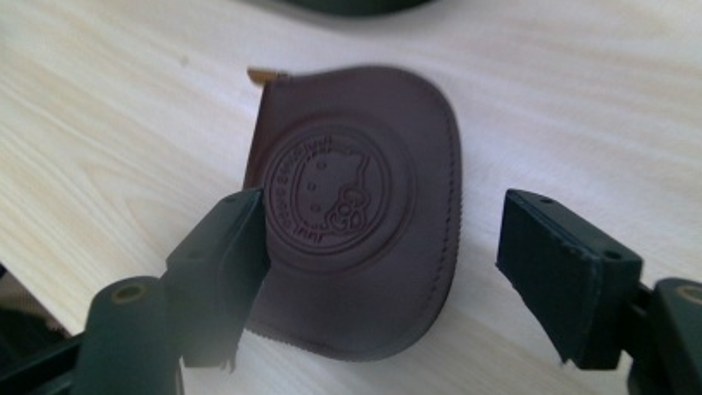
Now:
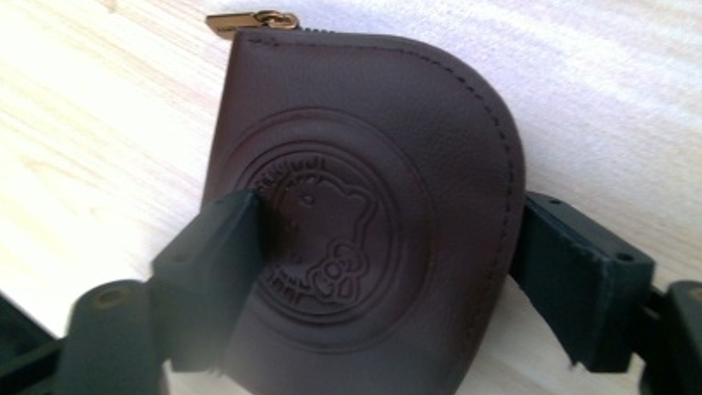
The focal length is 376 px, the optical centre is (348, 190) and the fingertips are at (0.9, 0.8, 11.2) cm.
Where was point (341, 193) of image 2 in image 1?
[345, 155]
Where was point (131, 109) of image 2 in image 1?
[185, 126]
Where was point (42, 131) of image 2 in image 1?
[104, 142]
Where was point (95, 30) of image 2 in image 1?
[169, 76]
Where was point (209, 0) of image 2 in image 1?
[254, 59]
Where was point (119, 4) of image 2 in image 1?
[190, 60]
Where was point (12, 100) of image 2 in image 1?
[89, 122]
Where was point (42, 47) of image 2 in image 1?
[126, 86]
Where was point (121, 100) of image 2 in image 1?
[178, 120]
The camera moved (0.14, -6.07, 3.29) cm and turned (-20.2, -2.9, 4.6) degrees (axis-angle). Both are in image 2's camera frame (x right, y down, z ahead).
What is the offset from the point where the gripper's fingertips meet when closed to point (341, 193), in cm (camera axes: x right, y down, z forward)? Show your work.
Same point in image 1: (345, 155)
Lens distortion: small
With the camera's turn undone = (345, 155) rotated by (20.2, 2.9, -4.6) degrees = (356, 10)
Shift in y = 10 − 193 = -183 px
Pixels from centre = 10 − 190 = -180 px
Depth = (focal length × move down − pixels from centre × move ahead) / shift = (376 × (-6.07) − (-180) × 3.29) / (-183) = (-2282.32 − (-592.2)) / (-183) = -1690.12 / (-183) = 9.2 cm
Right of the camera = (x − centre x) × depth / focal length = (341 − 348) × 9.2 / 376 = -0.2 cm
Down from the camera = (y − centre y) × depth / focal length = (193 − 190) × 9.2 / 376 = 0.1 cm
From the fingertips = (right, down, depth) − fingertips = (-0.2, 0.1, 9.2) − (0.9, 0.8, 11.2) = (-1.1, -0.7, -2.0) cm
Between the fingers? maybe
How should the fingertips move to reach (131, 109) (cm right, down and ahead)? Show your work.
Same point in image 1: (185, 126)
Lens distortion: small
With the camera's turn undone = (185, 126) rotated by (20.2, 2.9, -4.6) degrees = (178, -7)
Shift in y = -7 − 109 = -116 px
Pixels from centre = -7 − 190 = -197 px
Depth = (focal length × move down − pixels from centre × move ahead) / shift = (376 × (-6.07) − (-197) × 3.29) / (-116) = (-2282.32 − (-648.13)) / (-116) = -1634.19 / (-116) = 14.1 cm
Right of the camera = (x − centre x) × depth / focal length = (131 − 348) × 14.1 / 376 = -8.1 cm
Down from the camera = (y − centre y) × depth / focal length = (109 − 190) × 14.1 / 376 = -3.0 cm
From the fingertips = (right, down, depth) − fingertips = (-8.1, -3.0, 14.1) − (0.9, 0.8, 11.2) = (-9.0, -3.8, 2.9) cm
Between the fingers? no
